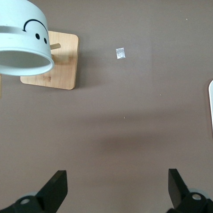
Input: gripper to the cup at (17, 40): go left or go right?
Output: Should be left.
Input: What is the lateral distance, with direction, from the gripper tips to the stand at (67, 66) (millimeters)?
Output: 173 mm to the left, roughly.
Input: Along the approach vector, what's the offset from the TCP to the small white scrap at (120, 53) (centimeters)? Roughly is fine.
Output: 37 cm from the fingertips.
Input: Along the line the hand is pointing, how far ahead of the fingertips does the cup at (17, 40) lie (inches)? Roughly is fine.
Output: About 3 in along the axis.
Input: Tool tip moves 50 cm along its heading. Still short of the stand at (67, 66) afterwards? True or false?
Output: false
